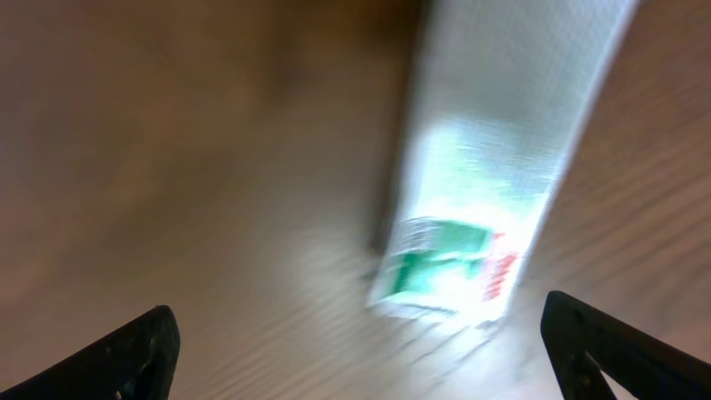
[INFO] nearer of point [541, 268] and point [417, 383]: Point [541, 268].
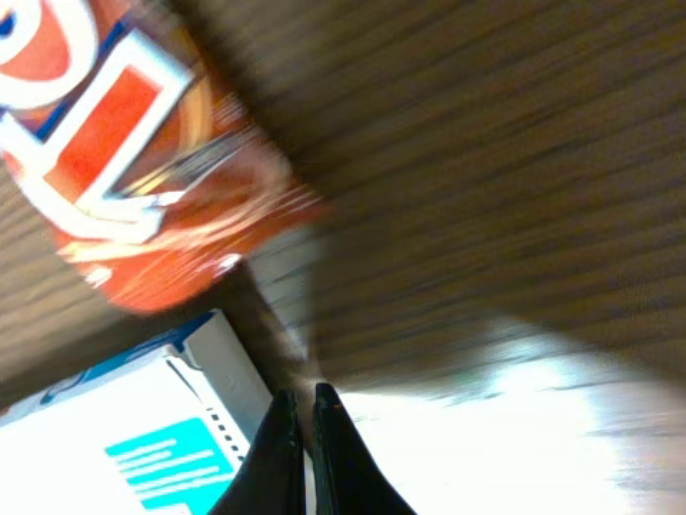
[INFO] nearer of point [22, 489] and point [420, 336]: Point [420, 336].
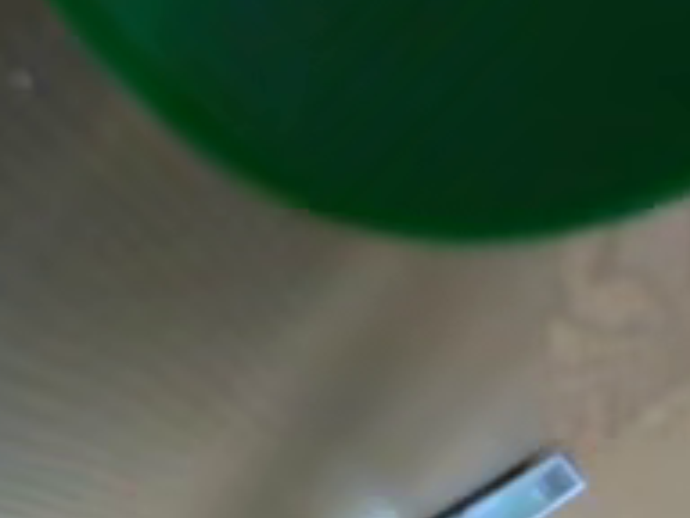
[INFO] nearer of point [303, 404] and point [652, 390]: Point [303, 404].
